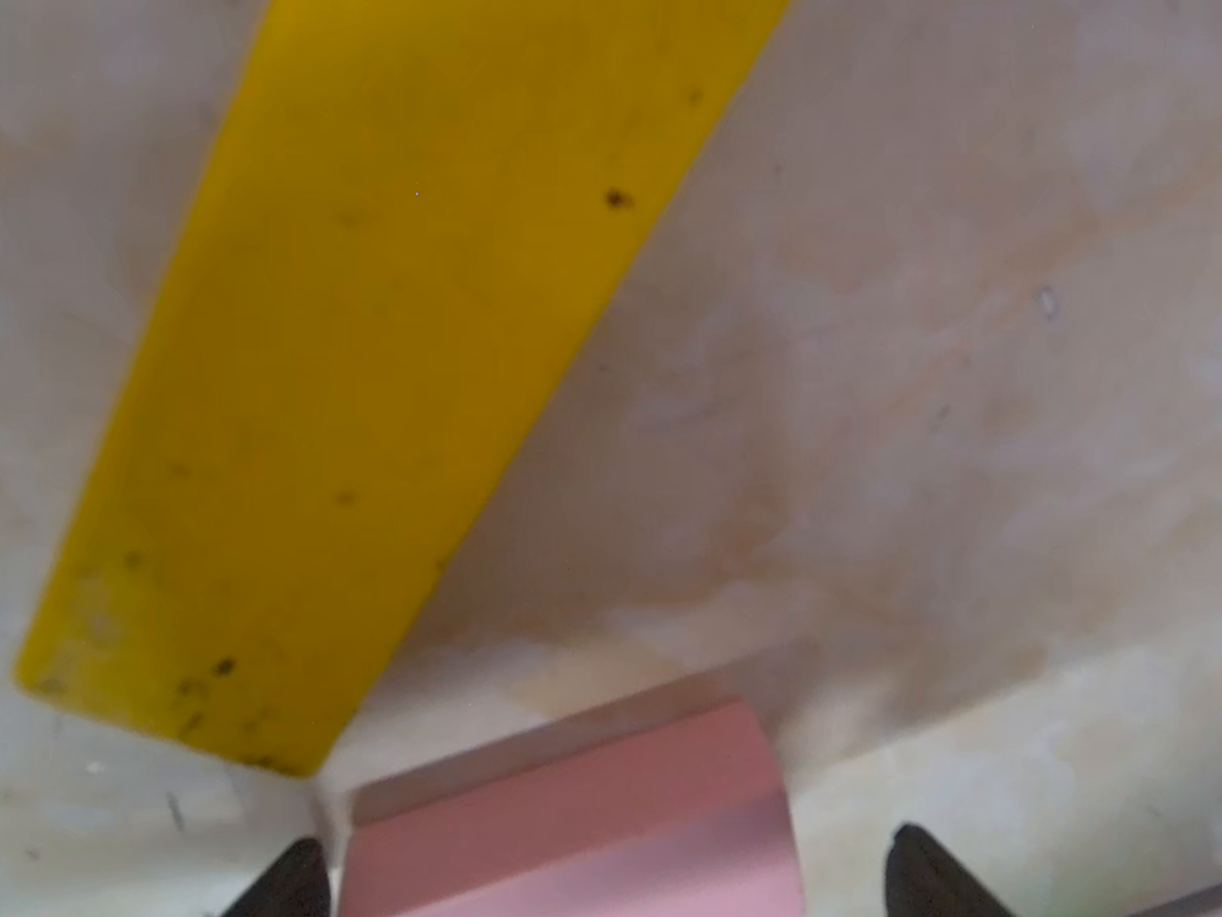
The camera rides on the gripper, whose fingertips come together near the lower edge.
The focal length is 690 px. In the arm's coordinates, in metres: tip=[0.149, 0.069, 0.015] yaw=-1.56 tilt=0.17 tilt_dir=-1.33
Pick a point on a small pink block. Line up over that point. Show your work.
Small pink block: pixel (567, 890)
Where the gripper would land: (596, 890)
Error right in the image ~ -0.005 m
Error up in the image ~ 0.003 m
Image right, in the arm's axes = (cos(yaw), sin(yaw)) = (cos(-1.56), sin(-1.56)) = (0.011, -1.000)
Image up, in the arm's axes = (-sin(yaw), cos(yaw)) = (1.000, 0.011)
Move = error right * image right + error up * image up = -0.005 * (0.011, -1.000) + 0.003 * (1.000, 0.011) = (0.003, 0.005) m
Goal = tip + move = (0.149, 0.069) + (0.003, 0.005) = (0.152, 0.074) m
Distance to move = sqrt(0.003**2 + 0.005**2) = 0.006 m
Lined up before moving (within 0.02 m)? 0.006 < 0.02, so yes
